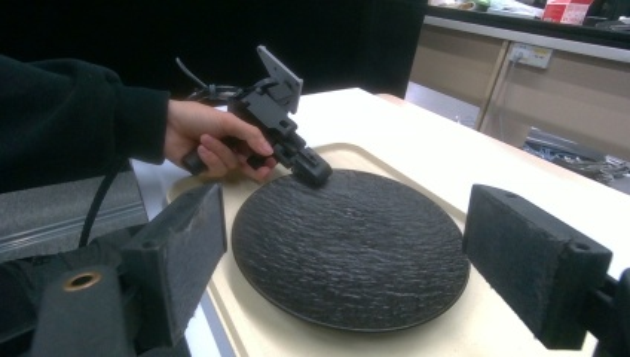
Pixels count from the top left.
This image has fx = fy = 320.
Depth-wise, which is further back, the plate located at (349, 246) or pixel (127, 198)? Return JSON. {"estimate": "pixel (127, 198)"}
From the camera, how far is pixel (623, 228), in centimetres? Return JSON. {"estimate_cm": 36.2}
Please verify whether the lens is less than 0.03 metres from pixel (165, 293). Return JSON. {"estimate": false}
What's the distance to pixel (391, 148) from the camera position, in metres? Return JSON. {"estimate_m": 0.500}
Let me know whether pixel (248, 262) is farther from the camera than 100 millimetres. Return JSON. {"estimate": true}
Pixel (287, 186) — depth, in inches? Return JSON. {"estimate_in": 13.8}
